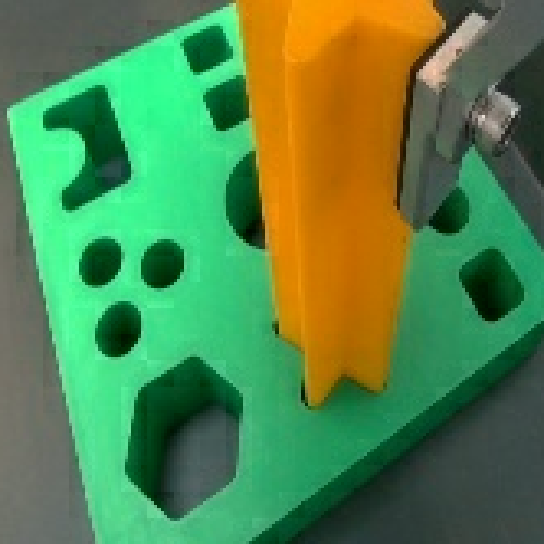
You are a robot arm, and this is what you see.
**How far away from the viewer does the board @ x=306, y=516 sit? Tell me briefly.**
Looks like 9.4 inches.

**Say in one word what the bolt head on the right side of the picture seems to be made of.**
Metal

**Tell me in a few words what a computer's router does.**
Directs data between networks

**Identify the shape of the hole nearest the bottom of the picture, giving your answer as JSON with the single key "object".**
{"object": "hexagonal hole"}

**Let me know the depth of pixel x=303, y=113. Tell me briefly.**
Around 4.6 inches.

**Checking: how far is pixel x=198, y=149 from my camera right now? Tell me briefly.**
11.3 inches.

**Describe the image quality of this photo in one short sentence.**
The photo is low-resolution and somewhat blurry, with visible compression artifacts.

